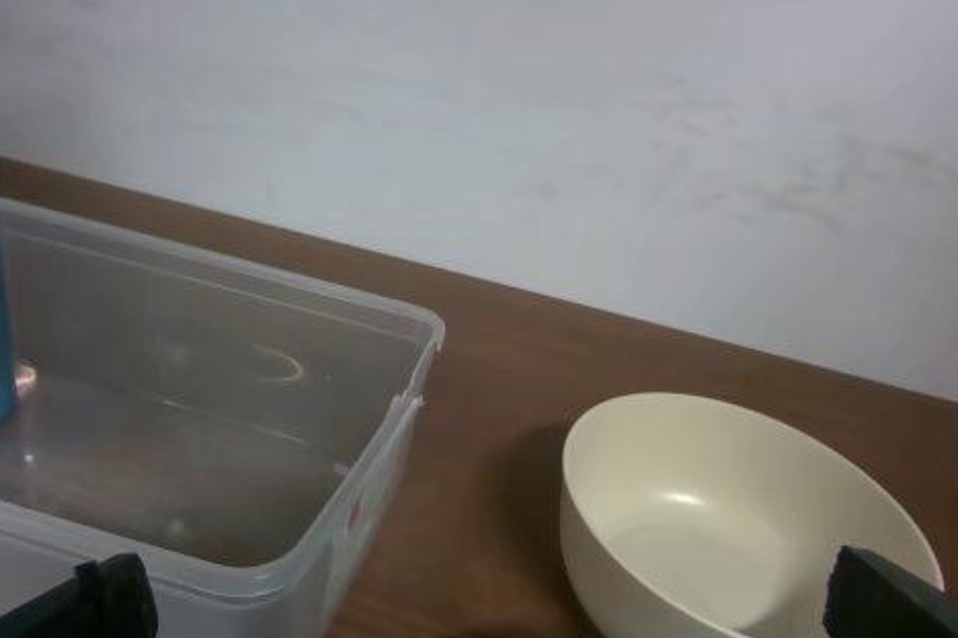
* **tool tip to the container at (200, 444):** 31.3 cm.
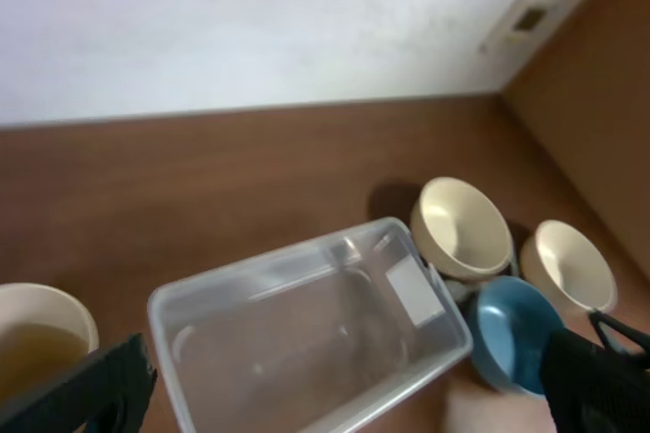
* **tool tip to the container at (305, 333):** 42.6 cm.
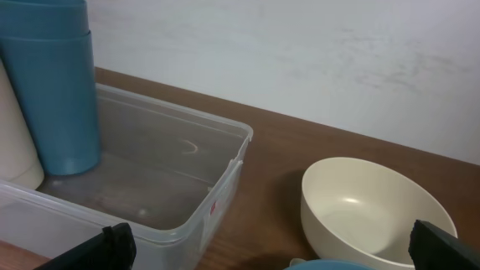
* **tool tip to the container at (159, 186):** 29.8 cm.
